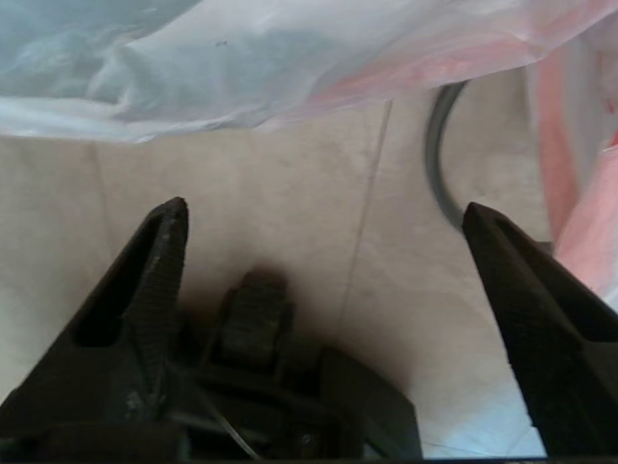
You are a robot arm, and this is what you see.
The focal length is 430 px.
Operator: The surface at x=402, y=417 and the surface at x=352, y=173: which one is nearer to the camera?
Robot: The surface at x=352, y=173.
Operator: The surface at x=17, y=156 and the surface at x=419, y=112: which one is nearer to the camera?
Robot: The surface at x=419, y=112.
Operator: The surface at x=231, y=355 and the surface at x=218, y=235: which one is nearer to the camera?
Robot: The surface at x=231, y=355.
